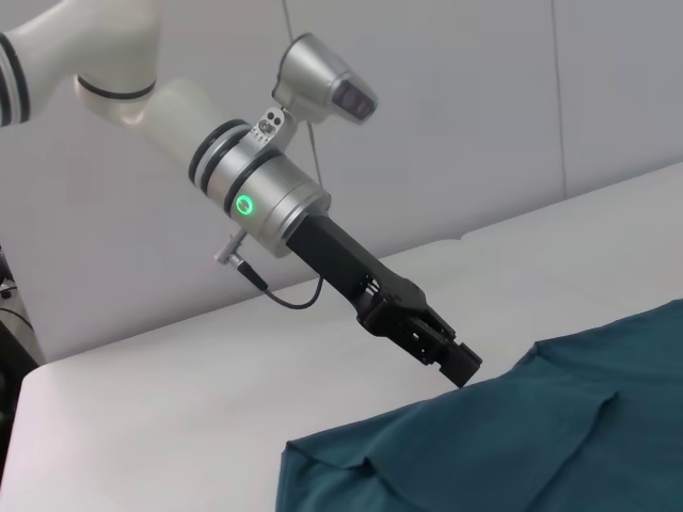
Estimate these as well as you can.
Which is further off, the spot at pixel <478, 432> or the spot at pixel <44, 268>? Reply in plain English.

the spot at pixel <44, 268>

Kindly provide the distance between the spot at pixel <656, 78> and the spot at pixel <478, 432>. Reply in plain English.

About 73.7 centimetres, straight-line.

For the spot at pixel <149, 446> and the sleeve at <374, 469>, which is farther from the camera? Reply in plain English.

The spot at pixel <149, 446>, it's more distant.

